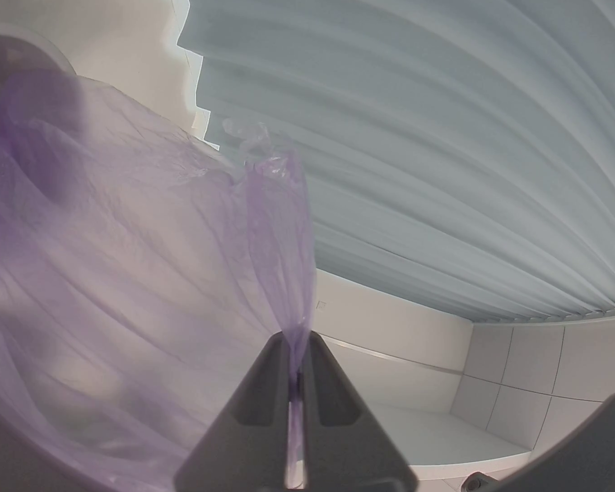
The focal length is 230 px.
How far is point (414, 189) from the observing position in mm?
725

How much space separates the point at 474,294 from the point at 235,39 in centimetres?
199.1

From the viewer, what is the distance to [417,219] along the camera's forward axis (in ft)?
2.965

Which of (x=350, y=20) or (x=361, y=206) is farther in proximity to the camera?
(x=361, y=206)

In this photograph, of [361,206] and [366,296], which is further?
[366,296]

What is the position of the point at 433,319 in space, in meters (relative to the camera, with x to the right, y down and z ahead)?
(1.368, 0.825, 2.380)

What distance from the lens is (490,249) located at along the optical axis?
91.9cm

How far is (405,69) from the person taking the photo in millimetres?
383

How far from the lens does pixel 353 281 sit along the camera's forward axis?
2.360 m

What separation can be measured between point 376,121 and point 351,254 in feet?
3.530

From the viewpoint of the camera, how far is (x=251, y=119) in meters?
0.606

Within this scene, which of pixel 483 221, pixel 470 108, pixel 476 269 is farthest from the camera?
pixel 476 269

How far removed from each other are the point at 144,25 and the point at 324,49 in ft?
1.414

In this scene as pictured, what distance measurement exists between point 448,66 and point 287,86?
0.397 metres

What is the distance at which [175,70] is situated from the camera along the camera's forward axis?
19.59 inches

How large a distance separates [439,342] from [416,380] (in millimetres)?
471

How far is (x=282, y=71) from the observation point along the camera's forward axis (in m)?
0.425

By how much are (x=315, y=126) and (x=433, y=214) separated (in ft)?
1.873

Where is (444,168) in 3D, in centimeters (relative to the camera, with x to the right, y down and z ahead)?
(40.8, -21.7, 61.0)

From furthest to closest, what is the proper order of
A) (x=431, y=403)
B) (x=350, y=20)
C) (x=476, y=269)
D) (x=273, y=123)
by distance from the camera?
(x=431, y=403) → (x=476, y=269) → (x=273, y=123) → (x=350, y=20)

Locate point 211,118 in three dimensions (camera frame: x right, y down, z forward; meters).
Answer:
(-0.332, -0.435, 0.687)

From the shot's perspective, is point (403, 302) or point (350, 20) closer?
point (350, 20)

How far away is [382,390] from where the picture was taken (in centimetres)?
222.9
